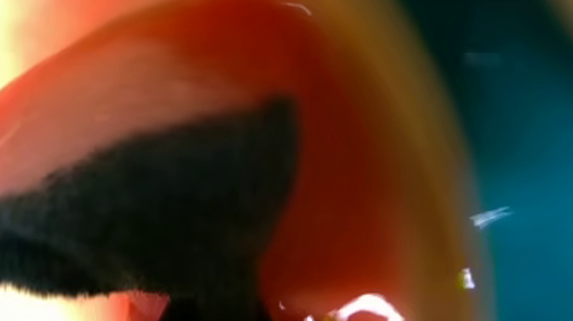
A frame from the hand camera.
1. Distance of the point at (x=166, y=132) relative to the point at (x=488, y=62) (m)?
approx. 0.053 m
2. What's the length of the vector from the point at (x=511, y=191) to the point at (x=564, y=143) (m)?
approx. 0.011 m
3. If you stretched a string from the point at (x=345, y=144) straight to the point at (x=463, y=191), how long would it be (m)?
approx. 0.021 m
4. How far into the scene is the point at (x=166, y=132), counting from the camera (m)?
approx. 0.086 m
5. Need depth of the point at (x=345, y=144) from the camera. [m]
approx. 0.092 m
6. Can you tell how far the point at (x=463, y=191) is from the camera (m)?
approx. 0.091 m
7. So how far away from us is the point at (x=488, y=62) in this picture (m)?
approx. 0.083 m
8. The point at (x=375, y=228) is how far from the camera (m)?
approx. 0.098 m
